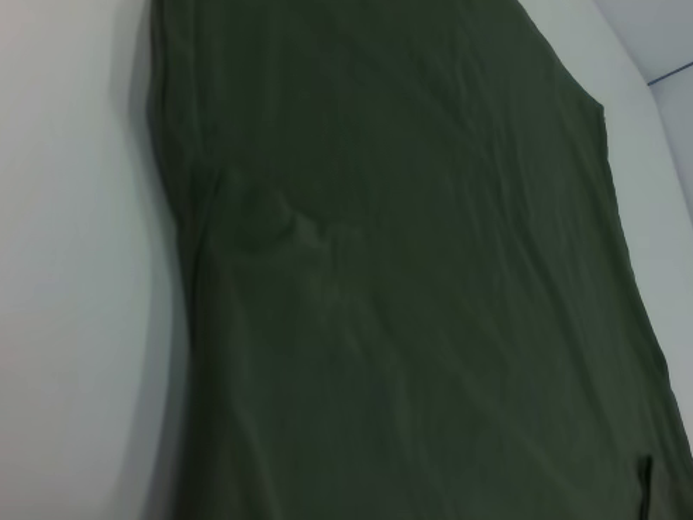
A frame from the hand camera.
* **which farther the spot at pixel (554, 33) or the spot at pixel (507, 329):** the spot at pixel (554, 33)
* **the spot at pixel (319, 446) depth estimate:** 26.6 cm
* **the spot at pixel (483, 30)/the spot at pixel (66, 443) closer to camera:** the spot at pixel (66, 443)
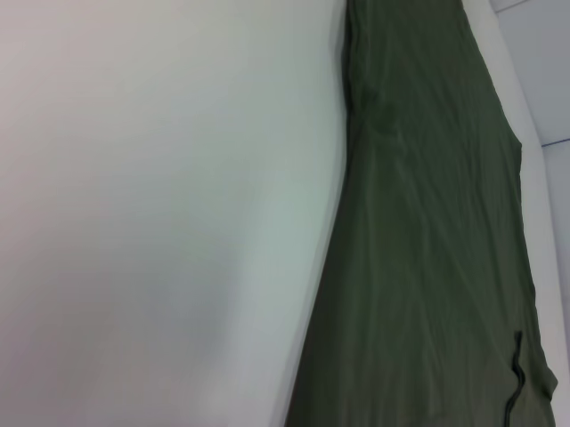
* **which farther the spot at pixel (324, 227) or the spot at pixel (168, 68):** the spot at pixel (324, 227)
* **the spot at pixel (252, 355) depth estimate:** 19.8 cm
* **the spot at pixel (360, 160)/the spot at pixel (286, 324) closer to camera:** the spot at pixel (286, 324)
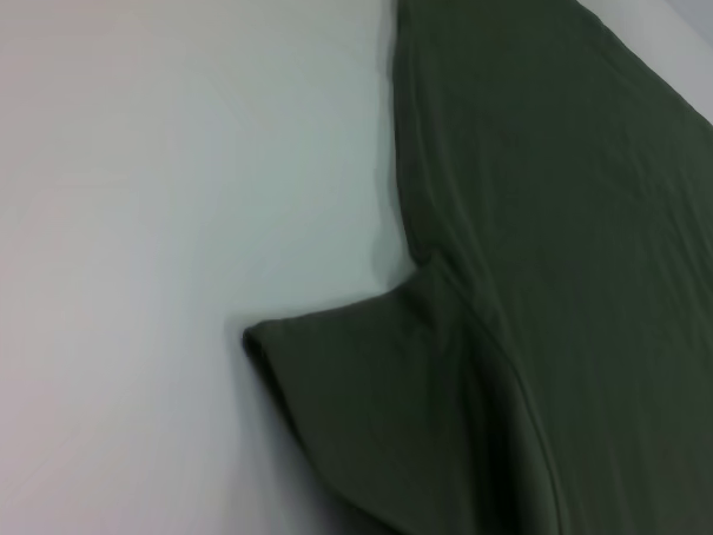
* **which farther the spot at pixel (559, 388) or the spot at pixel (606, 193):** the spot at pixel (606, 193)
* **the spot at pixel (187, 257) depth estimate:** 21.5 cm
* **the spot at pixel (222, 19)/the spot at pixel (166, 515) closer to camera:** the spot at pixel (166, 515)
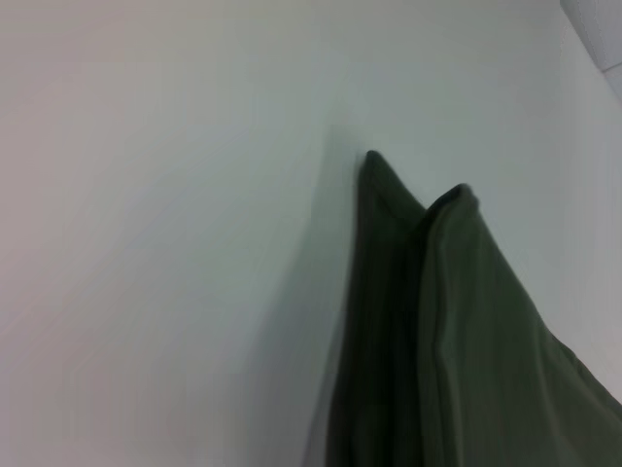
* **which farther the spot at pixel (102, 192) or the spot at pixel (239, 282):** the spot at pixel (239, 282)
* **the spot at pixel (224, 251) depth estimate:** 21.2 cm
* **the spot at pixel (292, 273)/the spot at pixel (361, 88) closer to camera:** the spot at pixel (292, 273)
